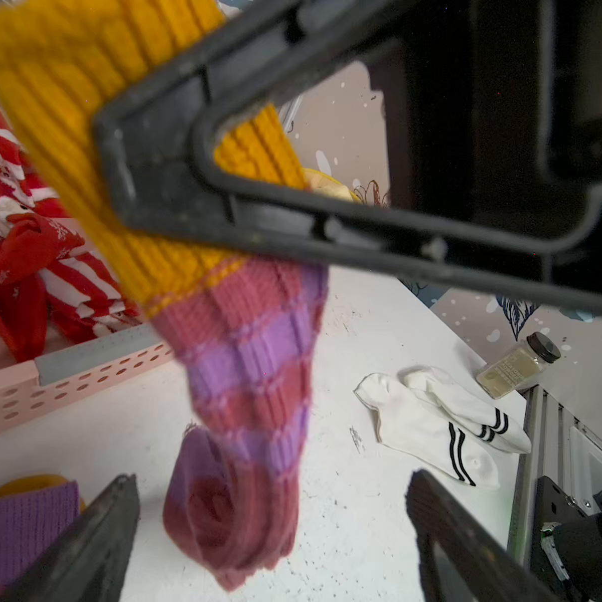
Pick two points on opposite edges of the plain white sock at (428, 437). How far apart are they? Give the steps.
True size ~ 20.7 cm
Edge pixels: (355, 389), (498, 483)
Size in pixels = sqrt((498 - 355)**2 + (483 - 389)**2) = 171 px
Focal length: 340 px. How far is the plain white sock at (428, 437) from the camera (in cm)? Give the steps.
Distance = focal length * true size / size in pixels = 340 * 20.7 / 171 = 41.2 cm
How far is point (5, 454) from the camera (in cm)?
22.6
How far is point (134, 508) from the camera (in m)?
0.09
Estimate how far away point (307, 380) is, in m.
0.07
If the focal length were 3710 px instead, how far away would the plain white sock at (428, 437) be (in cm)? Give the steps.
Distance = focal length * true size / size in pixels = 3710 * 20.7 / 171 = 449.1 cm
